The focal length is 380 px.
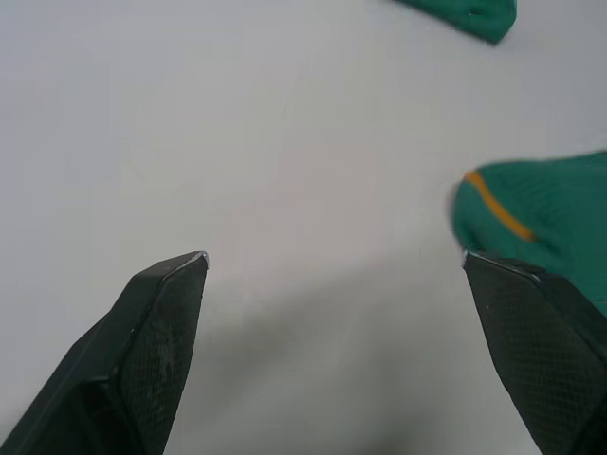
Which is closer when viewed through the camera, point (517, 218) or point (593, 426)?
point (593, 426)

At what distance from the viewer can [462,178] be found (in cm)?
18.8

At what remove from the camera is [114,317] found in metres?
0.064

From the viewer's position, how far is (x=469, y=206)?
0.175 metres

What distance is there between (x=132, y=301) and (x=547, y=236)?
16.7cm

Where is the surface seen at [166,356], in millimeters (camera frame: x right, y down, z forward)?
(-26, 25, 71)

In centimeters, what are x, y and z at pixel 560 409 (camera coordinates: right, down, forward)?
(4.4, 3.1, 6.3)

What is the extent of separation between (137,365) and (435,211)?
15.1 cm

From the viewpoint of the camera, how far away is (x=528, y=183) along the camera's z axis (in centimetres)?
17.4

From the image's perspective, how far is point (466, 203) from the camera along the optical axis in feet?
0.579

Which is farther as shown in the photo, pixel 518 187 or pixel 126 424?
pixel 518 187

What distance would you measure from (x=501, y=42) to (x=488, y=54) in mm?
19

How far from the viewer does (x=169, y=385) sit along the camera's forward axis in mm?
72

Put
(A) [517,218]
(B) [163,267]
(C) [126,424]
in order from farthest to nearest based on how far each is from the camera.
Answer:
(A) [517,218] → (B) [163,267] → (C) [126,424]

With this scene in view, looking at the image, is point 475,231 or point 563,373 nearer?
point 563,373

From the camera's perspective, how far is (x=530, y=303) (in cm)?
7.1

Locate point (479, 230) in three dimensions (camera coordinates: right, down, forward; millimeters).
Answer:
(80, 2, 169)

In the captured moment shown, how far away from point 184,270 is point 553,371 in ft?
0.243

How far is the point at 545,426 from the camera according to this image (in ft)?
0.221

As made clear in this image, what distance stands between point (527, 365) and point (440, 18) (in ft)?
0.896

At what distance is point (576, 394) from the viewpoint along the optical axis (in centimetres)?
6.0

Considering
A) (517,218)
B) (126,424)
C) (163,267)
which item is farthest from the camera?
(517,218)
